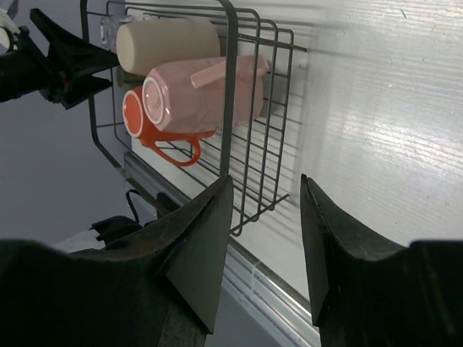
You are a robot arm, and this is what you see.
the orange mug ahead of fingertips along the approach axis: 18.0 cm
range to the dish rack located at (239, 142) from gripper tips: 31.6 cm
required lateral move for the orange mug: Left
